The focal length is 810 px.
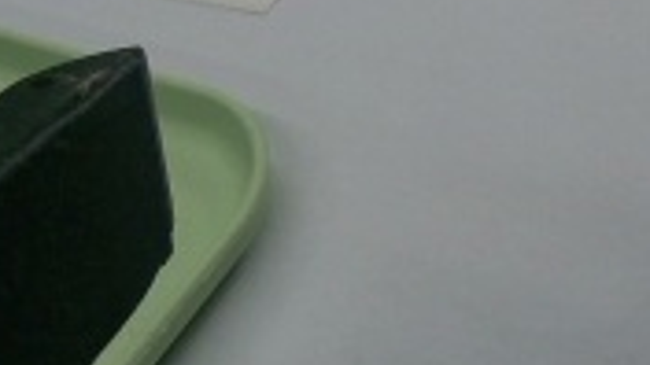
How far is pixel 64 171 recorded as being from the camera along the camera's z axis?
0.078 meters

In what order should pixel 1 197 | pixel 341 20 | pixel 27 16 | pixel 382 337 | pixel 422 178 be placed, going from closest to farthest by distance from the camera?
pixel 1 197, pixel 382 337, pixel 422 178, pixel 341 20, pixel 27 16

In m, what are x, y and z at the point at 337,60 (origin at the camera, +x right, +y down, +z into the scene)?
(0.004, -0.034, 0.225)

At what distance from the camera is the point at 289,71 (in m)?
0.226

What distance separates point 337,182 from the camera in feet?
0.641

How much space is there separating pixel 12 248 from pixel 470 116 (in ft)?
0.469

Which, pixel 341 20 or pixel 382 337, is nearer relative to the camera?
pixel 382 337

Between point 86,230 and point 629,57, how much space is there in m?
0.162

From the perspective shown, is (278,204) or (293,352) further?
(278,204)

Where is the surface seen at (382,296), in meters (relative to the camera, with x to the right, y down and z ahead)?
(0.012, 0.023, 0.171)

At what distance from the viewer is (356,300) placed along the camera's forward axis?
17.2cm

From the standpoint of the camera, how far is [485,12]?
22.7cm

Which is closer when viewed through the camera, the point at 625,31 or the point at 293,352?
the point at 293,352

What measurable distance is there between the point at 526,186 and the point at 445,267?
2.8 centimetres

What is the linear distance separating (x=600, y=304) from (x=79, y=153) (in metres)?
0.112

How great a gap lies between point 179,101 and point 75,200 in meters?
0.133

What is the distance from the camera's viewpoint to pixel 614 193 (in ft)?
0.570

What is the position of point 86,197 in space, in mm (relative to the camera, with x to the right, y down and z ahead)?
(-21, 1, 81)

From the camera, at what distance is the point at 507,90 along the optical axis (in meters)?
0.204

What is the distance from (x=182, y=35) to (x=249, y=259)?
0.090m

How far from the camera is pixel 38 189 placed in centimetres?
7.5

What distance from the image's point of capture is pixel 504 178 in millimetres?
184

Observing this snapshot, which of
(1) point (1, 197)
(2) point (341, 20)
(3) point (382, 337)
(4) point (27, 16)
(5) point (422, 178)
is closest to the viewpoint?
(1) point (1, 197)
